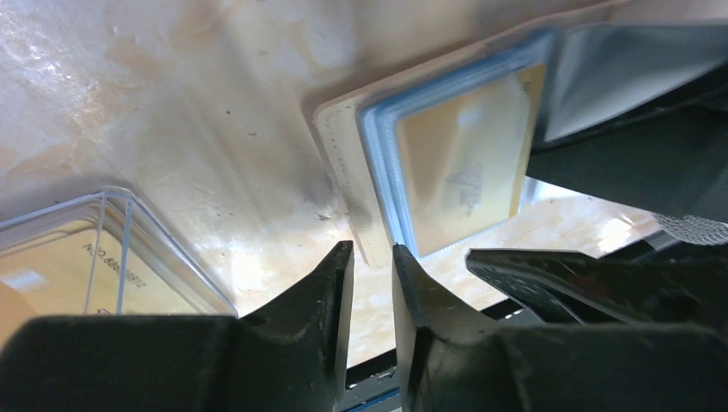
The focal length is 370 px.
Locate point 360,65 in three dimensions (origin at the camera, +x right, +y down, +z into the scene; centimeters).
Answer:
(-0.3, -4.2, 11.1)

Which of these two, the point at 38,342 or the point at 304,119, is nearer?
the point at 38,342

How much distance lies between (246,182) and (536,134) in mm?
113

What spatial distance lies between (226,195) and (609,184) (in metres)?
0.144

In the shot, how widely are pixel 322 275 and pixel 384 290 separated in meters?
0.119

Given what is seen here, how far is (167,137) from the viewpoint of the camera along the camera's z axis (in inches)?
4.21

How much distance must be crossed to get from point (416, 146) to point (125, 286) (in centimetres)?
11.0

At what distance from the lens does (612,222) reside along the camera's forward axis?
0.858 feet

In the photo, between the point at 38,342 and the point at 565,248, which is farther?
the point at 565,248

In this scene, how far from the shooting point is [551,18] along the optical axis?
4.78 inches

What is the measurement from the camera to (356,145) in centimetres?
12.5

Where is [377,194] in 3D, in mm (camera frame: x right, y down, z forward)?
(3, -5, 144)

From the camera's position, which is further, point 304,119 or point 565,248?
point 565,248

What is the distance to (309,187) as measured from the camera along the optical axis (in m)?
0.140

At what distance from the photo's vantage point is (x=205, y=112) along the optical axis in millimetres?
105

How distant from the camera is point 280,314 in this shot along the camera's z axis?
0.077 meters

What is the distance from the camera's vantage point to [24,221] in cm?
10.9
